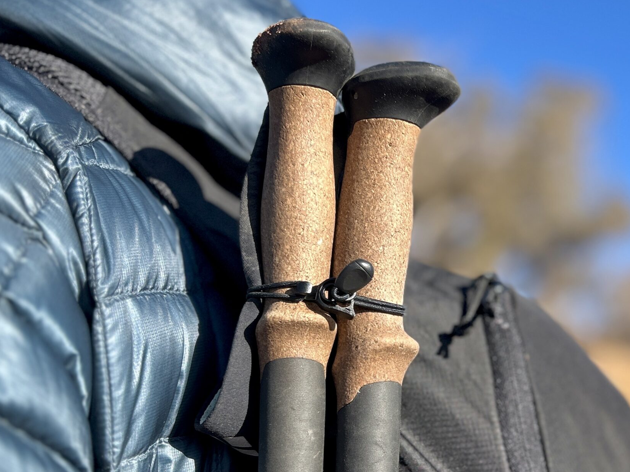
[request] Does pixel (368, 194) sit beyond the 11 in mark from the camera?
[reply] Yes
[request] What depth would a depth sensor at the camera report for pixel (498, 393)? [inches]
[reply] 20.1 in
[request] Determine the distance from the cork grip @ (378, 245) to the rubber pole cap @ (400, 92). [inches]
[reply] 2.7 in
[request] Checking: how far is the cork grip @ (378, 245) from my camera right now? [inches]
[reply] 17.8 in
[request] What's the range from the camera to the rubber pole cap @ (400, 92)? [inches]
[reply] 17.7 in
[request] How far does the camera sit from pixel (382, 104)? [inches]
[reply] 17.8 in
